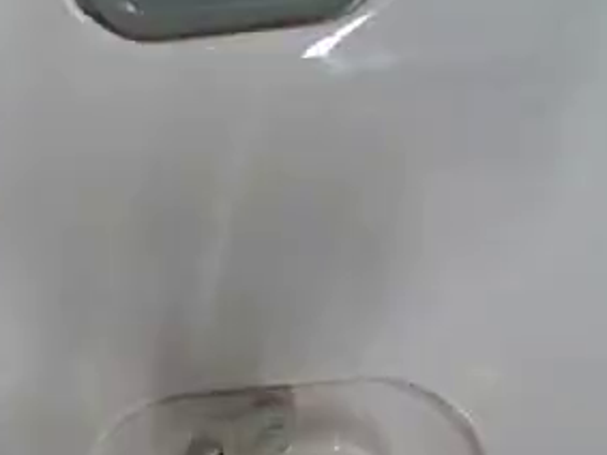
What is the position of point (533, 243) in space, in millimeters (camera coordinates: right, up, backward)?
(48, -4, -181)

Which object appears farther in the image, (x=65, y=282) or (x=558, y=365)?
(x=558, y=365)

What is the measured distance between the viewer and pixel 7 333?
0.16 metres

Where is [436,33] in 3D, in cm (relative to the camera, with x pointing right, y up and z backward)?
(2.6, 3.8, -17.0)

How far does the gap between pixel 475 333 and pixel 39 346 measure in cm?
9.1

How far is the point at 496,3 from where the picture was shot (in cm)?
17.1

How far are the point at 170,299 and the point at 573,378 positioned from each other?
0.291 ft

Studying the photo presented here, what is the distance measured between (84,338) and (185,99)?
5.2cm

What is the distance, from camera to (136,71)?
0.530 feet

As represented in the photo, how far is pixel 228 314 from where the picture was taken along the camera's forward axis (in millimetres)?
170

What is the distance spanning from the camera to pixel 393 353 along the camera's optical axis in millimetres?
177

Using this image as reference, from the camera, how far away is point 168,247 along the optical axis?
0.545 feet

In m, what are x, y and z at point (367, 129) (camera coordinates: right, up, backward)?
(0.012, 0.019, -0.171)

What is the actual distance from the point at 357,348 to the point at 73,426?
61mm

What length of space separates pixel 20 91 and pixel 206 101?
0.04m

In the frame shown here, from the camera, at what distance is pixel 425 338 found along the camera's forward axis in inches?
7.02

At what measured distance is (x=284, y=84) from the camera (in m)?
0.17

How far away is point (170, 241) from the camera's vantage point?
0.17m

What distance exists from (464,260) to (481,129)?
0.03 meters
